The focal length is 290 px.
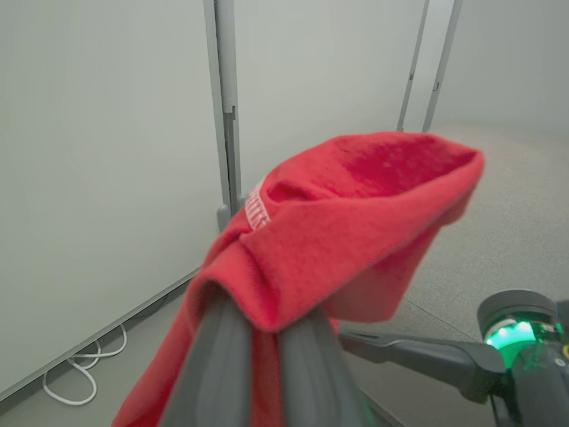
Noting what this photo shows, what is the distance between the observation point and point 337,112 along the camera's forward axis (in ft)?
3.426

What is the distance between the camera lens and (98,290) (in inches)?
23.92

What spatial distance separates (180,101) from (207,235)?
365mm

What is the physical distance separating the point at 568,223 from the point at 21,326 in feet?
3.355

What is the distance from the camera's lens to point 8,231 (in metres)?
0.441

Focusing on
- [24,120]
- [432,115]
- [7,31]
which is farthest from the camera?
[432,115]

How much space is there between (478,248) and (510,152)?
493 millimetres

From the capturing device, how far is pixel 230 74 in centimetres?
65.7

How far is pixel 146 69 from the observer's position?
0.515m

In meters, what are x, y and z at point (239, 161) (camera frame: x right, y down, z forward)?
(-0.124, -0.143, 0.785)

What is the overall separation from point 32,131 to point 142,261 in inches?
13.80

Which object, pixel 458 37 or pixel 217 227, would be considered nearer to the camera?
pixel 217 227

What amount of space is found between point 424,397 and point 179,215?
1.956 ft

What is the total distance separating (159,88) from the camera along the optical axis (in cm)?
54.7

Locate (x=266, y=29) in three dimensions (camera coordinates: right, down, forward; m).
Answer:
(-0.043, -0.445, 0.677)

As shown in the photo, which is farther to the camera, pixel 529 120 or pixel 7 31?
pixel 529 120

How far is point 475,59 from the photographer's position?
1.178 metres

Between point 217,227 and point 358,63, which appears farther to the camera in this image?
point 358,63

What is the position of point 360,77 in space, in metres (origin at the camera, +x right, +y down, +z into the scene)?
(0.281, -0.502, 1.064)

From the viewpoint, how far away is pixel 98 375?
0.637 m

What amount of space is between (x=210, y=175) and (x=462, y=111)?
1183 millimetres

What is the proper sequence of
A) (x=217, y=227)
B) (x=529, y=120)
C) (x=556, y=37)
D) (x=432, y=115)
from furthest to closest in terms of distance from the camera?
1. (x=432, y=115)
2. (x=529, y=120)
3. (x=556, y=37)
4. (x=217, y=227)

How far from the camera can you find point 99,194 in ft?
1.758
